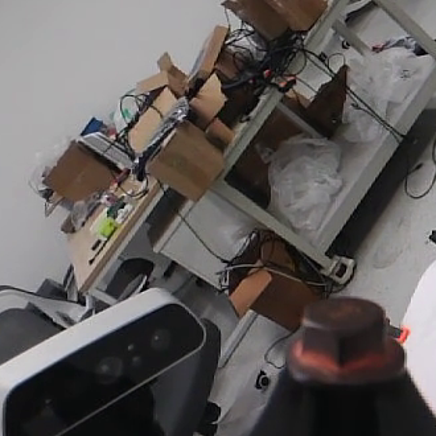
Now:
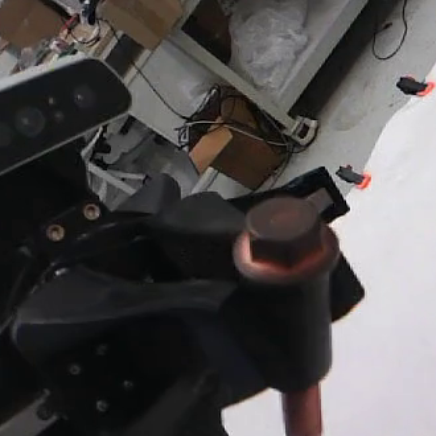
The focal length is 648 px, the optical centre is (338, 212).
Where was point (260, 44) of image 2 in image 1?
[298, 189]
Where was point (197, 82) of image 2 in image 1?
[238, 227]
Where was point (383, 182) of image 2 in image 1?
[422, 337]
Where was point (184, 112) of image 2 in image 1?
[225, 256]
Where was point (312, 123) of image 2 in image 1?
[349, 262]
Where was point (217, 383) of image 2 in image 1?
on the gripper
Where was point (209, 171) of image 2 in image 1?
[249, 313]
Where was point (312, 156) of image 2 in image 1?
[350, 295]
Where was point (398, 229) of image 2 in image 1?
out of view
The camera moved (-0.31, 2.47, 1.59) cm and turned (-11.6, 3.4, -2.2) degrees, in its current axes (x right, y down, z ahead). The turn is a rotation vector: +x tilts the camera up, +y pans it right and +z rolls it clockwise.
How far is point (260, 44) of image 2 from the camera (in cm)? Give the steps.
Same point in image 1: (298, 189)
Lens distortion: small
Corrected for the turn = (298, 189) rotated by (11.6, -3.4, 2.2) degrees = (261, 52)
Shift in y = 52 - 44 = 8 px, too small to triangulate
Estimated depth ≈ 235.7 cm
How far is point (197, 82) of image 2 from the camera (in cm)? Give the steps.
Same point in image 1: (238, 227)
Lens distortion: small
Corrected for the turn = (238, 227) rotated by (11.6, -3.4, 2.2) degrees = (198, 89)
Shift in y = 89 - 82 = 7 px, too small to triangulate
Estimated depth ≈ 241.5 cm
